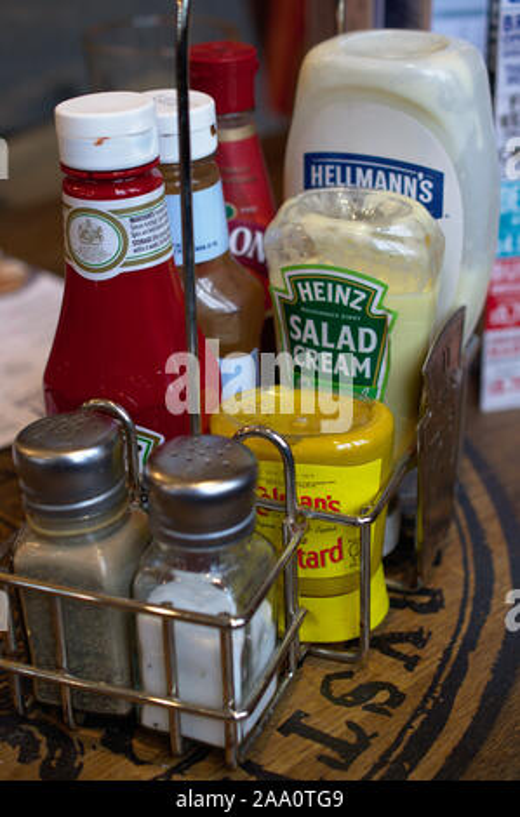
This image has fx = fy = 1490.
The distance between the lens and the hellmann's mayonnaise bottle @ (406,141) is 642 mm.
In reality, the hellmann's mayonnaise bottle @ (406,141) is 99 mm wide.
The width of the salt shaker @ (204,579) is 44 mm.
A gripper closing on the pepper shaker @ (79,548) needs an opening of about 45 mm.
The estimated width of the perforated metal shaker lid @ (72,464) is 37 mm.
Looking through the camera, the salt shaker @ (204,579) is about 513 mm away.
The real-world length of the salt shaker @ (204,579) comes to approximately 105 mm.
Physically, the pepper shaker @ (79,548) is about 106 mm in length.
